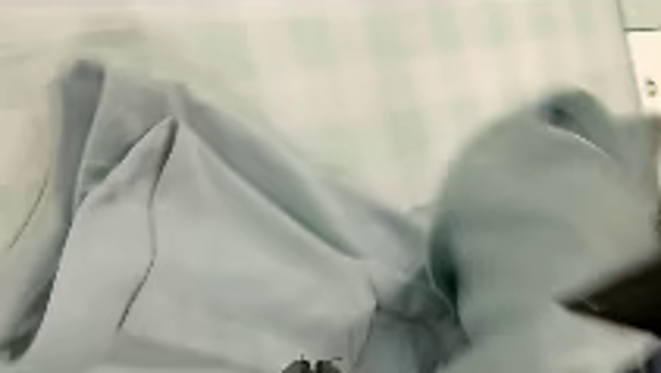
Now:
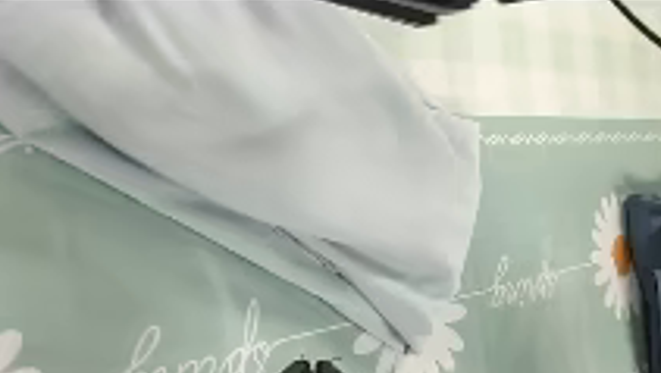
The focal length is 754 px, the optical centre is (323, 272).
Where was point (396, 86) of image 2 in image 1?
[358, 201]
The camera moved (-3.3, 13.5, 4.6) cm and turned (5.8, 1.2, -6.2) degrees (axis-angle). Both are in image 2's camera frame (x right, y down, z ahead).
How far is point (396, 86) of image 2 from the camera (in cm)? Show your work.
In image 1: (358, 201)
Lens distortion: small
Without the rotation = (358, 201) rotated by (-5.8, -1.2, 6.2) degrees = (345, 281)
Disparity in y = 281 - 86 = 195 px
Pixels from centre = 281 - 272 = 9 px
Depth = (focal length * move down - pixels from centre * move ahead) / disparity = (754 * 13.5 - 9 * 4.6) / 195 = (10179 - 41.4) / 195 = 10137.6 / 195 = 52.0 cm
